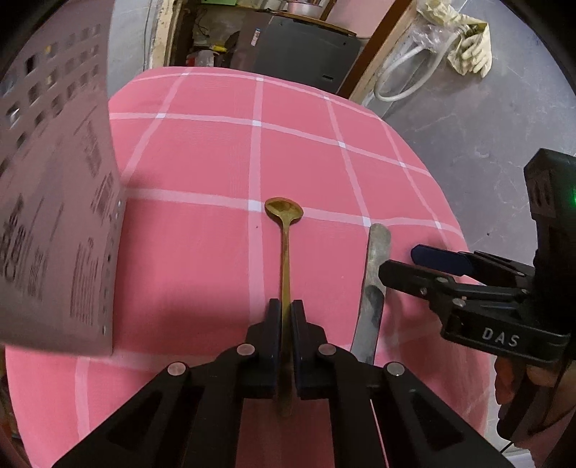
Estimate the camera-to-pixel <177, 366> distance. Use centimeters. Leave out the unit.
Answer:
6.6
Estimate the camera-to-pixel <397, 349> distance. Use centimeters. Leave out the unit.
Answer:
13.6
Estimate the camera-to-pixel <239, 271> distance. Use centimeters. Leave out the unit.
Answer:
12.9
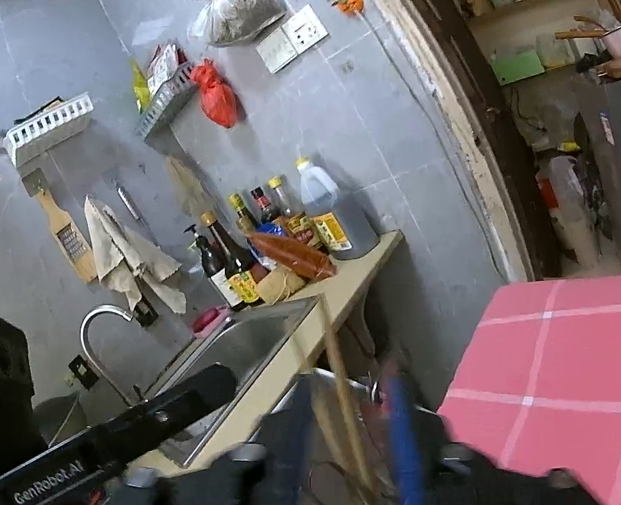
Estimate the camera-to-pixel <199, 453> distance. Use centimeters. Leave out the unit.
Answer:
44.9
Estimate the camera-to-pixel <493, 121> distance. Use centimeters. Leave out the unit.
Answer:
119.8
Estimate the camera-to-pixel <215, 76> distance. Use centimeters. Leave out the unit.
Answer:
79.7
